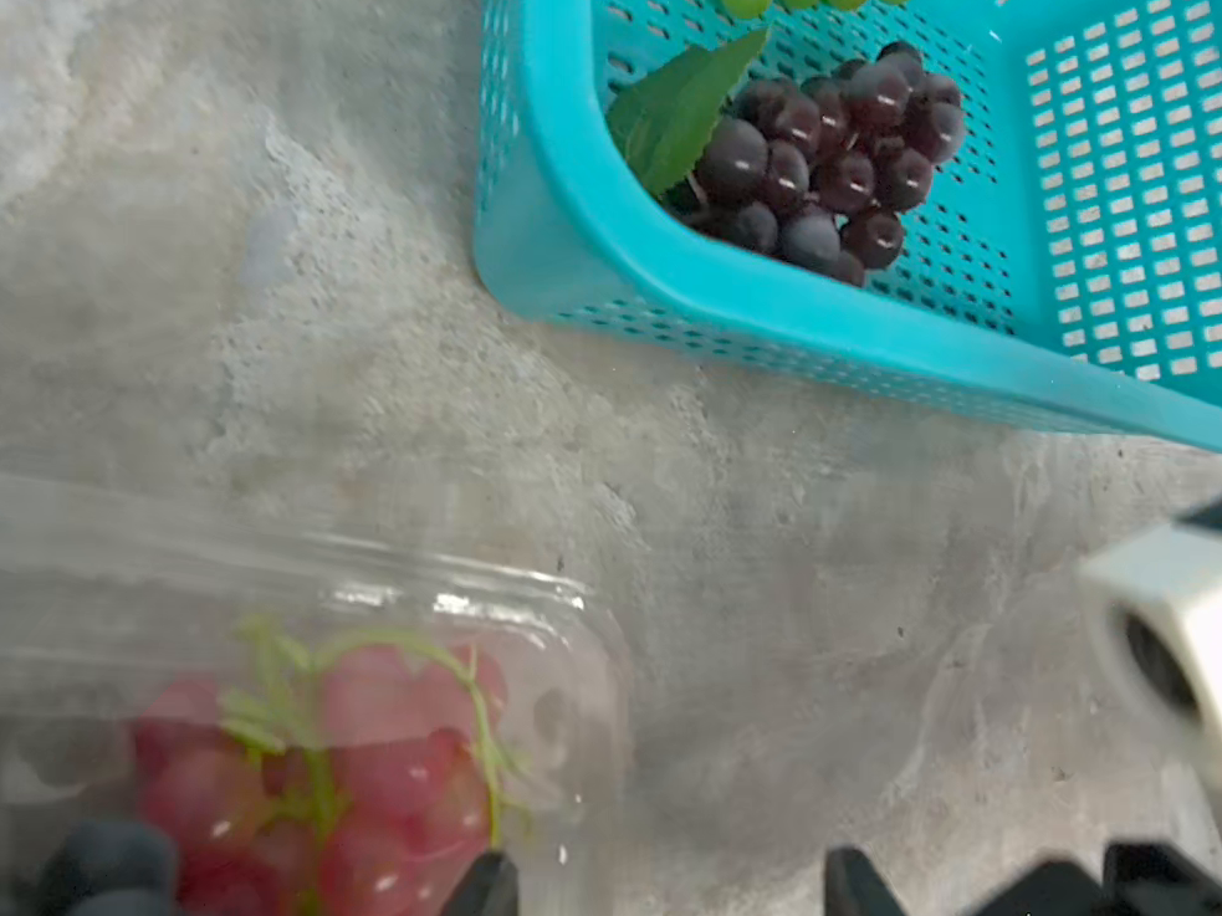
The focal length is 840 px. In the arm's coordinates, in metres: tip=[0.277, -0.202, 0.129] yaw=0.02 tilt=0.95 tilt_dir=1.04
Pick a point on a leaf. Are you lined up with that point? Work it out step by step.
Leaf: at (683, 106)
Where the gripper would land if lowered vertically: (362, 788)
Offset right in the image ≈ 0.046 m
Offset up in the image ≈ 0.151 m
Image right, in the arm's axes = (cos(yaw), sin(yaw)) = (cos(0.02), sin(0.02)) = (1.000, 0.020)
Image up, in the arm's axes = (-sin(yaw), cos(yaw)) = (-0.020, 1.000)
Move = offset right * image right + offset up * image up = 0.046 * (1.000, 0.020) + 0.151 * (-0.020, 1.000) = (0.043, 0.152) m
Goal = tip + move = (0.277, -0.202) + (0.043, 0.152) = (0.320, -0.050) m
Length of the move = sqrt(0.043^2 + 0.152^2) = 0.158 m
Lined up (within 0.02 m)? 0.158 >= 0.02, so no
